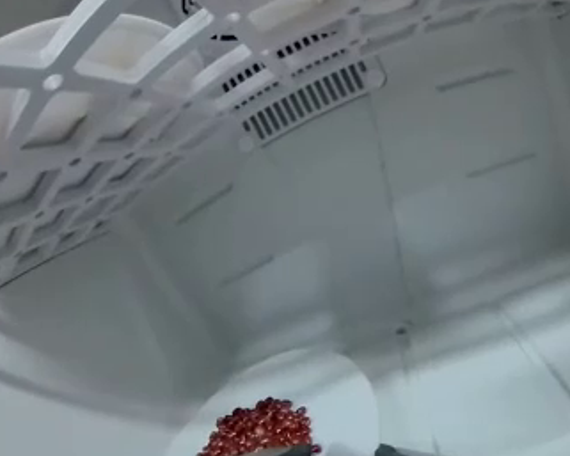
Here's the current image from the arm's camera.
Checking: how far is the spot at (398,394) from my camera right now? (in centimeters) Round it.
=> 11 centimeters
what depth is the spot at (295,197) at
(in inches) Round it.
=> 8 inches
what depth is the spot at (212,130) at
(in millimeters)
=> 195 millimeters
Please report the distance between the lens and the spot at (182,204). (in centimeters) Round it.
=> 22 centimeters
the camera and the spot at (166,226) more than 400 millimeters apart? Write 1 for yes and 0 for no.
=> 0
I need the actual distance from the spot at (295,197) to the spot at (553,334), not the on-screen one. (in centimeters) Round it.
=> 18 centimeters
